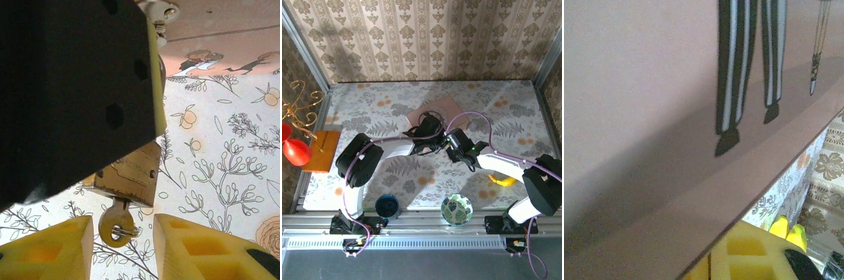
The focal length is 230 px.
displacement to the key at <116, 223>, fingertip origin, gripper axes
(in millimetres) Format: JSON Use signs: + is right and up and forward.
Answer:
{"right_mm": -3, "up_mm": 10, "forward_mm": -9}
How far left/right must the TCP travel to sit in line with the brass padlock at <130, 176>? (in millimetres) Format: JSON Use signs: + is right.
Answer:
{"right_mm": 2}
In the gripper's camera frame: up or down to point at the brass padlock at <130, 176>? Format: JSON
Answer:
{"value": "up"}
